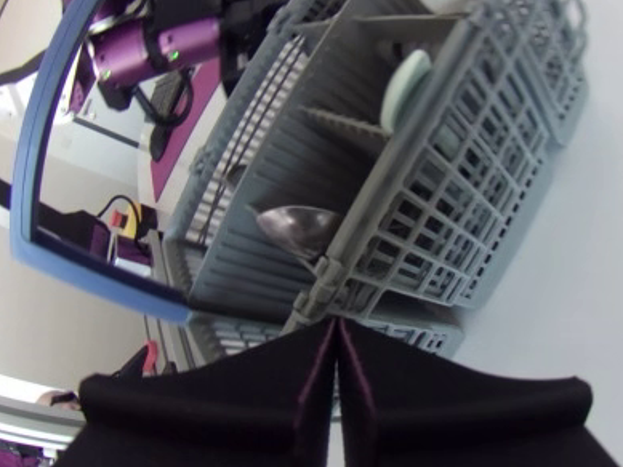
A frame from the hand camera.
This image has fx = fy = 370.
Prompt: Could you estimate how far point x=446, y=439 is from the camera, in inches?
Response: 1.5 inches

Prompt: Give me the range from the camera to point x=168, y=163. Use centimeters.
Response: 72.8 centimeters

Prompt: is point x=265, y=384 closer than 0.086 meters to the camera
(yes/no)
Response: Yes

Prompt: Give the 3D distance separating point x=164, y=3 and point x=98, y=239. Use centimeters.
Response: 39.1 centimeters

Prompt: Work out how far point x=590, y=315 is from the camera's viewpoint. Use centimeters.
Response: 13.3 centimeters

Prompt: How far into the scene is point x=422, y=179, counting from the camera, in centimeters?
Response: 12.8 centimeters

